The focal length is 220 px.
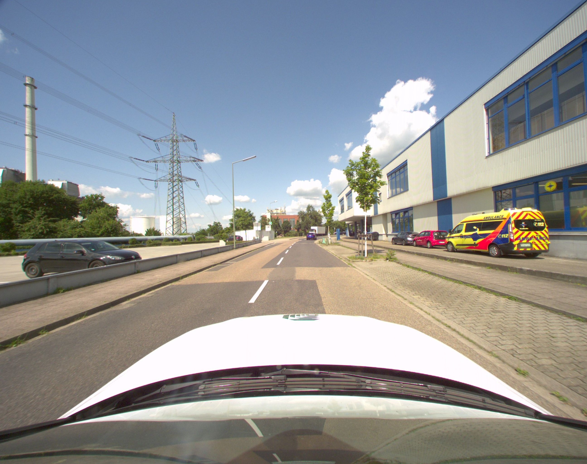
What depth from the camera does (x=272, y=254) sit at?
51.7 ft

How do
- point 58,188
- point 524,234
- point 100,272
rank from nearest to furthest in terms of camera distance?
point 100,272, point 524,234, point 58,188

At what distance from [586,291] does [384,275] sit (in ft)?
13.6

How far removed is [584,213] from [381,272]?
11.2 meters

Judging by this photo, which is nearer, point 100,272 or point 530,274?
point 530,274

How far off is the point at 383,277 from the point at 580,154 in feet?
34.6

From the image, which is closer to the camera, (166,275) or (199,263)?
(166,275)

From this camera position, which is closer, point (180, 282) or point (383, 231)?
point (180, 282)

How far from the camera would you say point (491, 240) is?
11.4 metres

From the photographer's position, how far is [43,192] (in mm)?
51894

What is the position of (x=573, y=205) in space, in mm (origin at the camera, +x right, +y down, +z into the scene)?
(12267, -1117, 9781)

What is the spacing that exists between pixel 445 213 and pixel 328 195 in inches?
472

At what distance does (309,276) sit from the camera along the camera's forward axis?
732 cm

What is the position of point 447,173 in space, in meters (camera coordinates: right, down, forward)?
(12.20, -4.59, 17.87)

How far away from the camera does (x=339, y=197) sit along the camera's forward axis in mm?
54669

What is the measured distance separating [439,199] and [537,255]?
9.26m

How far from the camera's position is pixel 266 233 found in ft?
179

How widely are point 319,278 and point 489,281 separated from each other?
445 cm

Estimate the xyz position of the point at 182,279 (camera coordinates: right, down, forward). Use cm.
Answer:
(-395, 164, 752)

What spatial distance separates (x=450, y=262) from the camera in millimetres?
8854

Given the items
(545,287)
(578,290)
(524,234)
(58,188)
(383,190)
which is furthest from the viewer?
(58,188)

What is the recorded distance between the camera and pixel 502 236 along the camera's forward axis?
1080 centimetres

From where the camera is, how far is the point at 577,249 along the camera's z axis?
32.1ft
